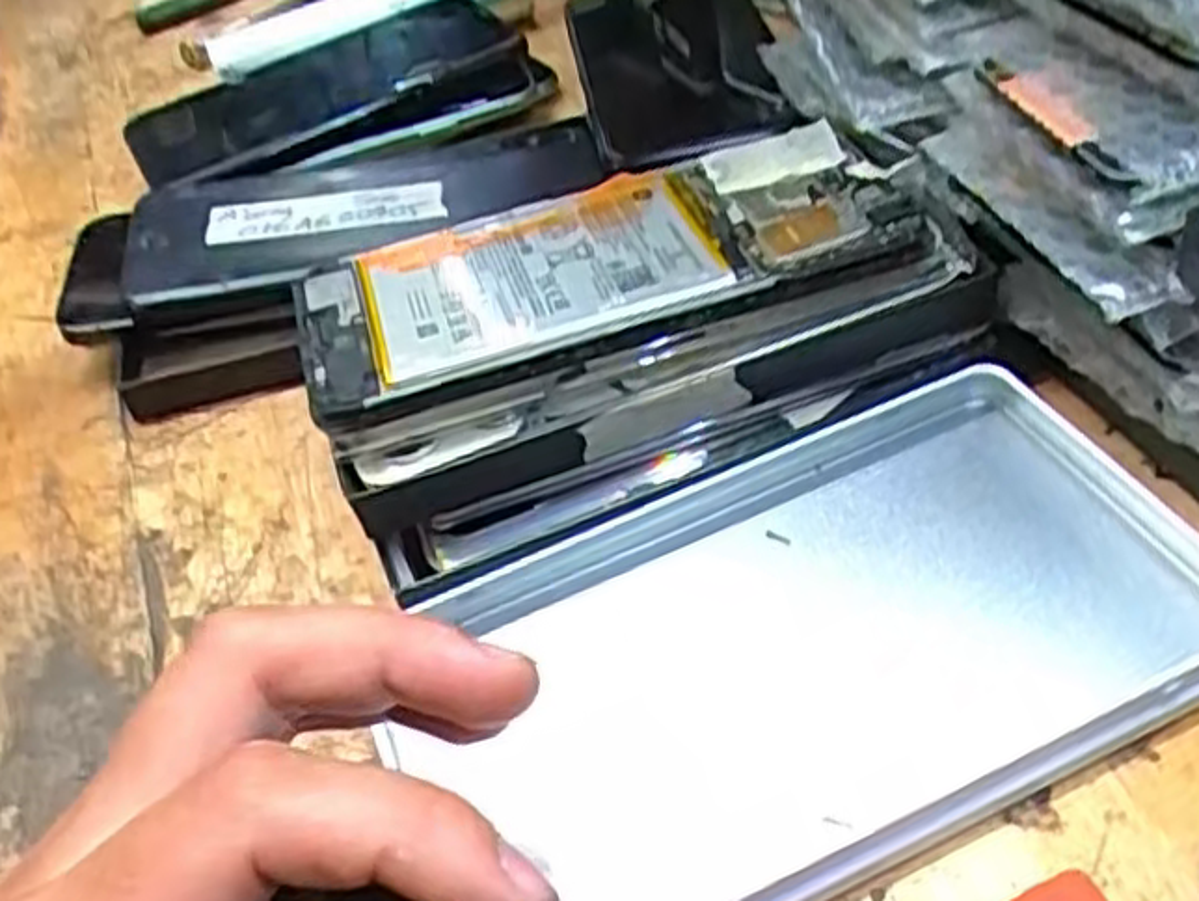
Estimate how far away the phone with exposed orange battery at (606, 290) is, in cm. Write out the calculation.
Edges: (307, 380), (916, 199)
Real size ~ 16.9 cm
Size in the image = sqrt((916 - 307)**2 + (380 - 199)**2) = 635 px
Focal length ~ 1170 px
Depth = focal length * real size / size in the image = 1170 * 16.9 / 635 = 31.1 cm
